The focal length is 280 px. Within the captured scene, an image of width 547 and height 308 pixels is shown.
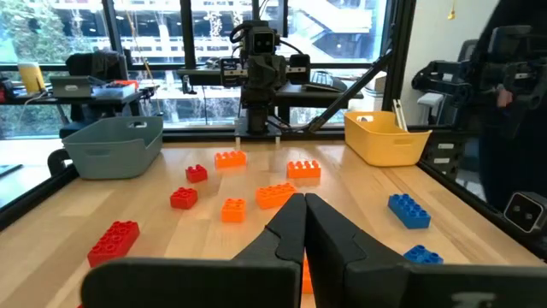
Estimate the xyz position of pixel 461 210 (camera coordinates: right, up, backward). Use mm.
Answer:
(303, -86, -447)

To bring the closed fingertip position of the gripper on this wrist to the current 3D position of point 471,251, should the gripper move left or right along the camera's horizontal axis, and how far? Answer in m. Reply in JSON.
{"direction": "right", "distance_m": 0.243}

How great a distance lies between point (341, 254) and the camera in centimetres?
6.1

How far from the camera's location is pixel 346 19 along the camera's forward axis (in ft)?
7.154

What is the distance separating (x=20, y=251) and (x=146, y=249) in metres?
0.157

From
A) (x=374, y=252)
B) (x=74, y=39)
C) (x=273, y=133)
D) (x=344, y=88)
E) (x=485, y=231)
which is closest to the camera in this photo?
(x=374, y=252)

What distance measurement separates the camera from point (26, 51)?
2.082m

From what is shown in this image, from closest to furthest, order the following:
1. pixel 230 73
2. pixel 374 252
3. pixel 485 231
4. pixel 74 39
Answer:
pixel 374 252 < pixel 485 231 < pixel 230 73 < pixel 74 39

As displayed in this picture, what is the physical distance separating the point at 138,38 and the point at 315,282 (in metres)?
2.500

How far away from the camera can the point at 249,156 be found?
660mm

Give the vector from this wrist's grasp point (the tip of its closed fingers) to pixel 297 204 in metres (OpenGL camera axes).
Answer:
(-0.003, 0.004, 0.018)

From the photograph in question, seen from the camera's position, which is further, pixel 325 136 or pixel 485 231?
pixel 325 136

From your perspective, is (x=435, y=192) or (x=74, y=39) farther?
(x=74, y=39)

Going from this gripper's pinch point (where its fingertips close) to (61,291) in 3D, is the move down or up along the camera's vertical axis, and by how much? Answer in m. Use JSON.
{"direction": "down", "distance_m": 0.123}

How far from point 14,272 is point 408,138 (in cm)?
65.5

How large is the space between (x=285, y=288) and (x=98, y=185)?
1.916 feet

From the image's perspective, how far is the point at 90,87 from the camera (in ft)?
4.481

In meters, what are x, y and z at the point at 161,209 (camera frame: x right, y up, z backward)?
(-0.184, -0.083, -0.441)

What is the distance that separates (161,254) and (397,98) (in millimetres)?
691

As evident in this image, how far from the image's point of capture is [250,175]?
0.559m

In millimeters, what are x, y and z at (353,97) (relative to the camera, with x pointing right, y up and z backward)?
(220, 171, -785)

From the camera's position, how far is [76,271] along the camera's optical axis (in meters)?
0.317

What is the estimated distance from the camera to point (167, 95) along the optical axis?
87.12 inches

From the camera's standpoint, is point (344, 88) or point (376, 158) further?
point (344, 88)

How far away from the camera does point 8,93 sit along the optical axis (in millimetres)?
1489

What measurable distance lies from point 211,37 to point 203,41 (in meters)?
0.070

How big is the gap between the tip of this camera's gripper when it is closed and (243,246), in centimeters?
27.6
